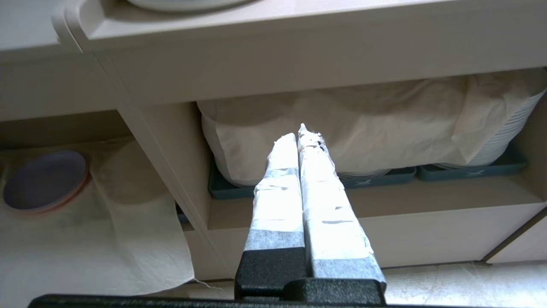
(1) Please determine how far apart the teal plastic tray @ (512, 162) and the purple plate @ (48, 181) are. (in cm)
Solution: 126.4
